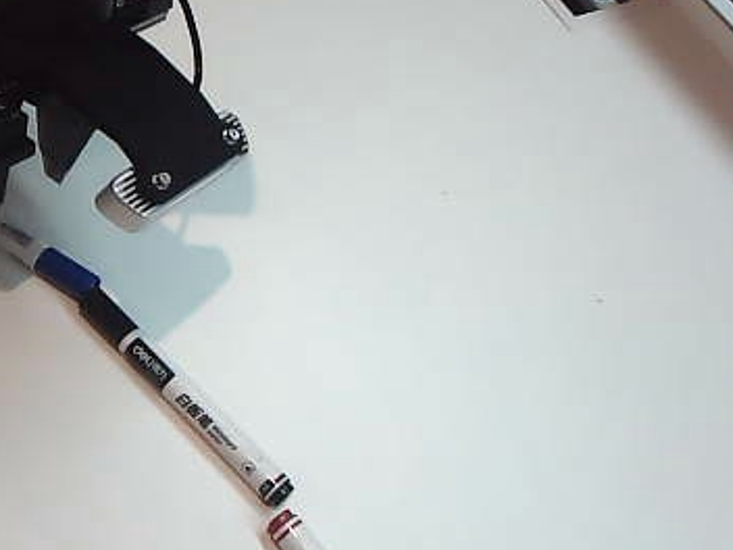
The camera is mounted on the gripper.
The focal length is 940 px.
[request] Is the camera more than 1 m away from the point at (169, 321)? (Y/N)
[reply] N
[request] Is the camera more than 0.2 m away from the point at (157, 230)? (Y/N)
[reply] Y
[request] Is the camera more than 0.8 m away from the point at (19, 419)? (Y/N)
[reply] N
[request] Is the camera more than 0.9 m away from the point at (150, 409)? (Y/N)
[reply] N
[request] Is the camera more than 0.86 m away from the point at (36, 244)? (Y/N)
[reply] N
[request] Is the camera more than 0.3 m away from the point at (654, 369)? (Y/N)
[reply] Y
[request] does the point at (425, 138) exceed 0.3 m in distance from the camera
(Y/N)
[reply] Y
[request] Roughly how far is the point at (157, 230) from the point at (654, 369) in the actual scene?
[reply] The straight-line distance between the point at (157, 230) and the point at (654, 369) is 0.310 m.
